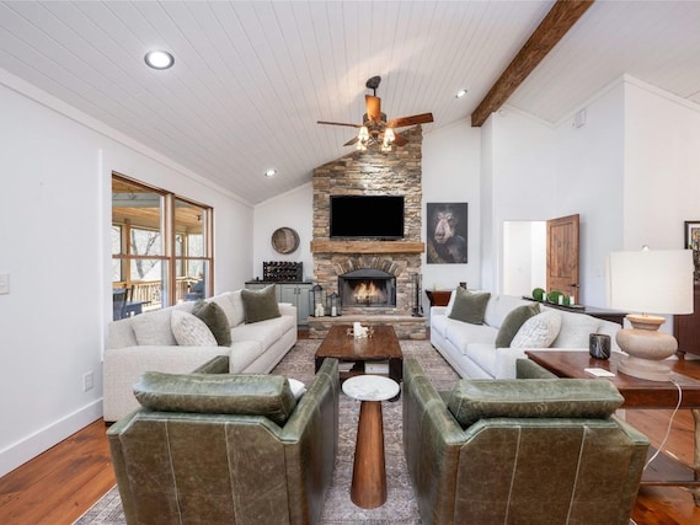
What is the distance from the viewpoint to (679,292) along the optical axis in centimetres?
159

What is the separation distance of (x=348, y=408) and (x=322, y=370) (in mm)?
1044

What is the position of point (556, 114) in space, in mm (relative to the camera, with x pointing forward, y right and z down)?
(5331, 3402, -2424)

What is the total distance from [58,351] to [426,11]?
3789 mm

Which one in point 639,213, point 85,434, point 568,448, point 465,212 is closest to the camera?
point 568,448

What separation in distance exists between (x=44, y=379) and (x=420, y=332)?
170 inches

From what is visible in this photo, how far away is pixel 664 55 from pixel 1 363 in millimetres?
6371

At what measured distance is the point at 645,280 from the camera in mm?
1628

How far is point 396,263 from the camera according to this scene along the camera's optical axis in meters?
5.80

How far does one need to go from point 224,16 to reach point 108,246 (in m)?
1.96

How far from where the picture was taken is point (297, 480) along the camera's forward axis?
1.17 meters

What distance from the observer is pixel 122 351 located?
2517 mm

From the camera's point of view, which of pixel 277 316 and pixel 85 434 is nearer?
pixel 85 434

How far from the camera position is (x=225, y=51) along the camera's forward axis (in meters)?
2.39

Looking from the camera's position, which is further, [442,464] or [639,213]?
[639,213]

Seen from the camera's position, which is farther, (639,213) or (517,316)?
(639,213)

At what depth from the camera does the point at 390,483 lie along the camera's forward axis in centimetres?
184

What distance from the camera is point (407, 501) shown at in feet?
5.58

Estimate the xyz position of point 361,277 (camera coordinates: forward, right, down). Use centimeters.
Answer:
(589, 21, 26)

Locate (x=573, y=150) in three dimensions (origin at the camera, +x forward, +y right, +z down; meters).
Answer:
(5.02, 3.48, -1.73)

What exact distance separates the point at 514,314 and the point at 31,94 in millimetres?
3716

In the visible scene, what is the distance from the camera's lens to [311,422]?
4.31 feet

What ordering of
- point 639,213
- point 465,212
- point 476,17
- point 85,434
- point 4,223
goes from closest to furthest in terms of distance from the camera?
1. point 4,223
2. point 85,434
3. point 476,17
4. point 639,213
5. point 465,212
